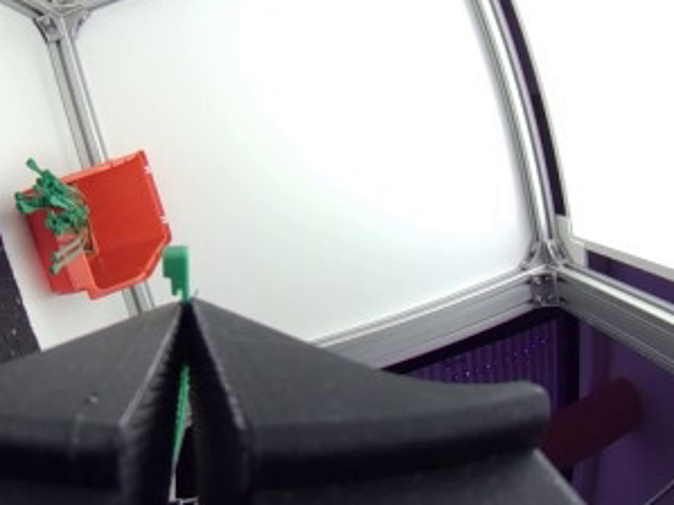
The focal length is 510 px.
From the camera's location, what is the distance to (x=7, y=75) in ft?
1.75

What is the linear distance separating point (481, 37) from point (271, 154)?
44.9 cm

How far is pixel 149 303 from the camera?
32.87 inches

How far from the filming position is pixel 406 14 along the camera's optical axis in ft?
2.74

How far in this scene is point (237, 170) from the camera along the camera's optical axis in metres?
0.84

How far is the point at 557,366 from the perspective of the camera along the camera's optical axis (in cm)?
299.4

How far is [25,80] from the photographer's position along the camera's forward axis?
0.59 m

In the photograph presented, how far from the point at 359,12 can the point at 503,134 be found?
34.6cm

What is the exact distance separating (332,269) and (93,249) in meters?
0.41

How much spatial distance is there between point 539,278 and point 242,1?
2.429 ft

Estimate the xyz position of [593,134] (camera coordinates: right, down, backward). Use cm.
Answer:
(42.6, -16.4, -73.8)

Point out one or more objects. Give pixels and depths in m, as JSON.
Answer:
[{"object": "red box", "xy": [116, 224], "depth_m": 0.702}]

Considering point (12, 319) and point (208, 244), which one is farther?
point (208, 244)

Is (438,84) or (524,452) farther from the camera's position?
(438,84)

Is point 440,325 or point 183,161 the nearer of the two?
point 183,161

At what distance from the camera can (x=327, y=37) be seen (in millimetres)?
821

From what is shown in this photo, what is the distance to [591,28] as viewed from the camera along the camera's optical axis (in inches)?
25.10

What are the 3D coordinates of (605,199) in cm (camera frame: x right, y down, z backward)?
(45.0, -6.5, -76.1)
